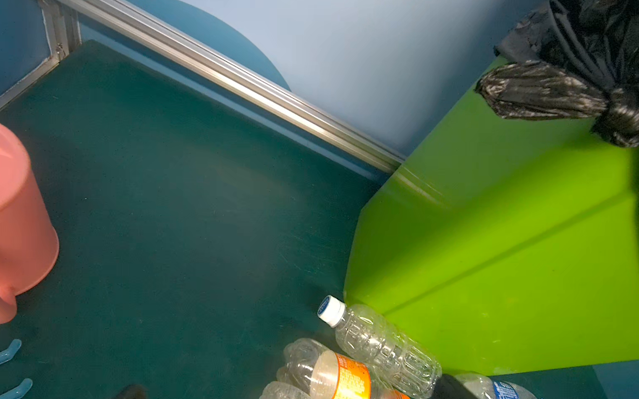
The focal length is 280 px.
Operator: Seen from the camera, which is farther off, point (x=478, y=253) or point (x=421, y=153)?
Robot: point (x=421, y=153)
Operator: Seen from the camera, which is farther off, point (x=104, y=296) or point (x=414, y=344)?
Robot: point (x=414, y=344)
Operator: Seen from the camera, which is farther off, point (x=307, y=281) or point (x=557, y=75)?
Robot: point (x=307, y=281)
